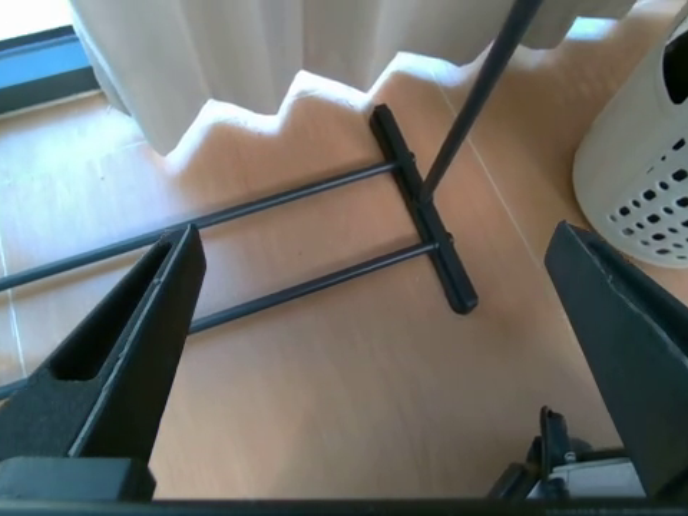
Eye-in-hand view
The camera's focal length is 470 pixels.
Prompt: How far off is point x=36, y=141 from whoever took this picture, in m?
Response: Point x=36, y=141 sits about 0.834 metres away.

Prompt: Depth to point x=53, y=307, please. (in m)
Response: Roughly 0.747 metres.

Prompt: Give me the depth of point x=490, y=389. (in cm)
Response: It's about 75.9 centimetres away.

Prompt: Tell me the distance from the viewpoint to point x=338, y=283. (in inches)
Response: Point x=338, y=283 sits about 30.9 inches away.

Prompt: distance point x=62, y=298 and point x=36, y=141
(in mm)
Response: That's roughly 301 millimetres.

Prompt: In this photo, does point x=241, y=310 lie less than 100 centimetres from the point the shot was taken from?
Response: Yes

